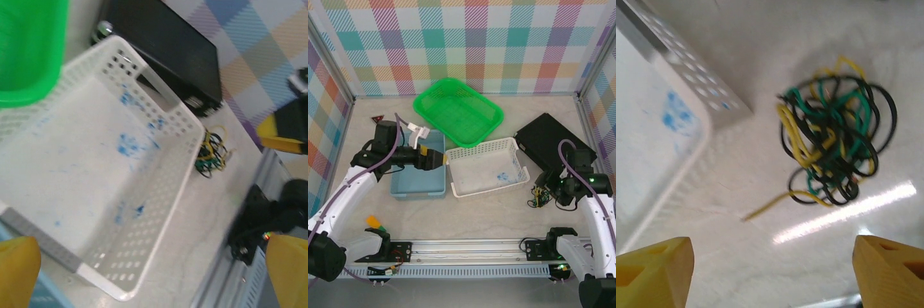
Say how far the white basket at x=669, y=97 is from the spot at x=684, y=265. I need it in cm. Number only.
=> 21.8
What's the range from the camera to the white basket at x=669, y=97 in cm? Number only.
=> 26.5
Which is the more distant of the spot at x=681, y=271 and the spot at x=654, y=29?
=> spot at x=654, y=29
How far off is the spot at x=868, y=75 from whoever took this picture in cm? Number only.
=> 19.0
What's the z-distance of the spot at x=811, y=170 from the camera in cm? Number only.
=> 18.1
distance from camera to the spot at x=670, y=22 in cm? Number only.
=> 24.3
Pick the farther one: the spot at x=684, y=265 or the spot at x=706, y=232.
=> spot at x=706, y=232
